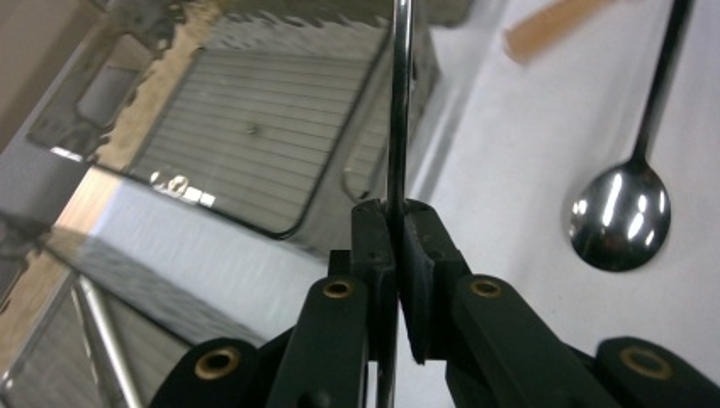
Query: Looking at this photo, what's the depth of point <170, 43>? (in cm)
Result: about 34.1 cm
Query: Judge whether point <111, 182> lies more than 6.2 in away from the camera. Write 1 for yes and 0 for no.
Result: 1
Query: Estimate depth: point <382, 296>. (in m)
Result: about 0.075 m
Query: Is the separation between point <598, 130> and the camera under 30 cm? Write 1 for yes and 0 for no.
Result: 1
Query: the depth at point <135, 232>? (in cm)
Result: about 29.9 cm
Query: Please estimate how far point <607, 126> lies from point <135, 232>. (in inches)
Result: about 13.3 in
